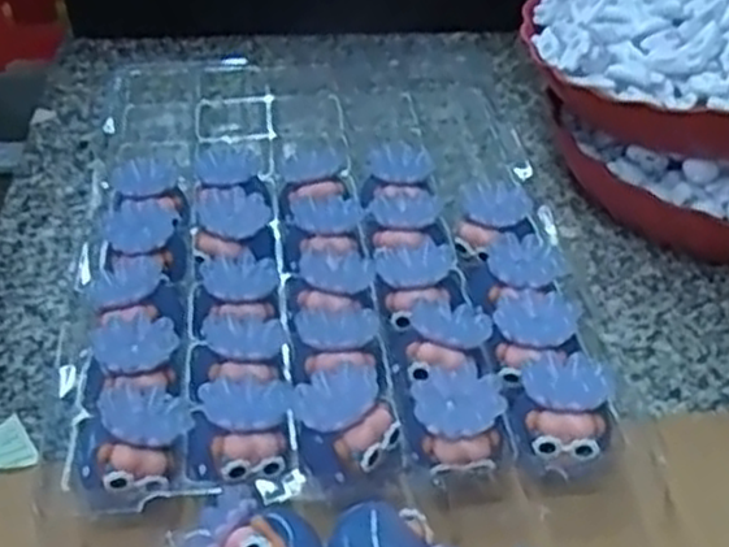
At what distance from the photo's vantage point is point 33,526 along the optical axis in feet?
1.30

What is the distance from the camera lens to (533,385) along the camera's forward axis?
0.41 metres

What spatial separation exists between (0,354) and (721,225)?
381mm

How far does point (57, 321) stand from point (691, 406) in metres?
0.32

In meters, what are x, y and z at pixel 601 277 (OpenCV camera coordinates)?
(0.131, 0.002, 0.545)

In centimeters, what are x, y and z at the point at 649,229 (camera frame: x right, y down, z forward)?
(16.1, -2.5, 55.8)

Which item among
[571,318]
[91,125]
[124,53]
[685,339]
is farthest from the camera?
[124,53]

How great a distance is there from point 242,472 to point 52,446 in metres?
0.10

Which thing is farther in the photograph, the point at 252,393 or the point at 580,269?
the point at 580,269

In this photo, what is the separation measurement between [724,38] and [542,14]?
0.392 feet

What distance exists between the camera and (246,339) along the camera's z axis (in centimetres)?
43.3

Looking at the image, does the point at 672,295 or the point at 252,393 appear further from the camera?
the point at 672,295

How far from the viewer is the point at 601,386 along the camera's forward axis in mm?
410

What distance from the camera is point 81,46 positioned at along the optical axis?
28.65 inches

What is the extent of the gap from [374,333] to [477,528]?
97 millimetres

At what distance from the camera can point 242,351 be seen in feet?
1.41

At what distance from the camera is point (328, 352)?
0.43 meters

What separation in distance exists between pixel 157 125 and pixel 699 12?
1.130ft

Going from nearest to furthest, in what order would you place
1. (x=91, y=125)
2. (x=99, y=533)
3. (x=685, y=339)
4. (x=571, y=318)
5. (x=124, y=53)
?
(x=99, y=533) < (x=571, y=318) < (x=685, y=339) < (x=91, y=125) < (x=124, y=53)

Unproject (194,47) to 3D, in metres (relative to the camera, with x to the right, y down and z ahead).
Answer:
(-0.130, -0.173, 0.739)

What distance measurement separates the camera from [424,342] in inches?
17.31

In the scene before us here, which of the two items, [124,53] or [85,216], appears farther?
[124,53]

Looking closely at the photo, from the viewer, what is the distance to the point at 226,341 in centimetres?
42.8
